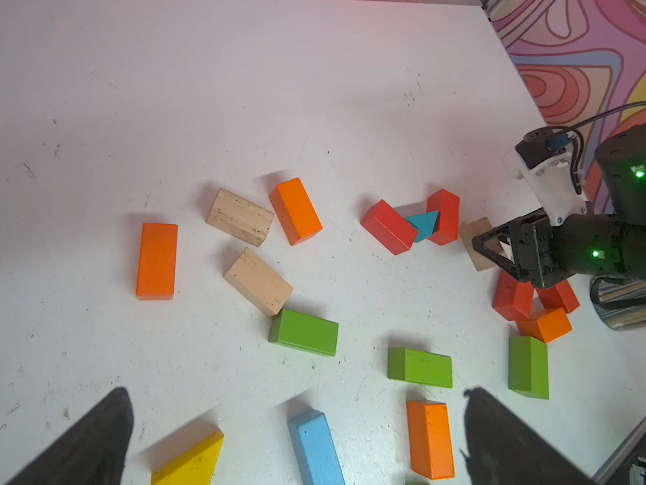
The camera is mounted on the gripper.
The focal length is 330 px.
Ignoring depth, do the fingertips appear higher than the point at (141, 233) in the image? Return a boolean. False
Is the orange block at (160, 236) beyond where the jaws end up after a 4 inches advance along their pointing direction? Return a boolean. True
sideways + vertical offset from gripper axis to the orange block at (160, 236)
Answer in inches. left by 4.6; down by 2.3
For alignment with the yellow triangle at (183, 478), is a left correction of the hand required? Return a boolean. True
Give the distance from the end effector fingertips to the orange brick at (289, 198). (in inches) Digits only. 10.7
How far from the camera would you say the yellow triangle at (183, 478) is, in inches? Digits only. 9.8
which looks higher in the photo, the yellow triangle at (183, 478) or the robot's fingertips The robot's fingertips
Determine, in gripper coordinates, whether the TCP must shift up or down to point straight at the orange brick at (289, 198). down
